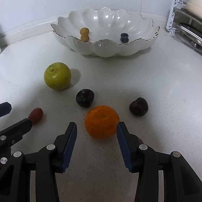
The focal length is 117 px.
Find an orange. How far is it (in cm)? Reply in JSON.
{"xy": [101, 121], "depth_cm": 13.6}
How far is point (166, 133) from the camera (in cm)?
15.1
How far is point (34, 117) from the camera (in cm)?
16.2
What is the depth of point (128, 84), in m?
0.211
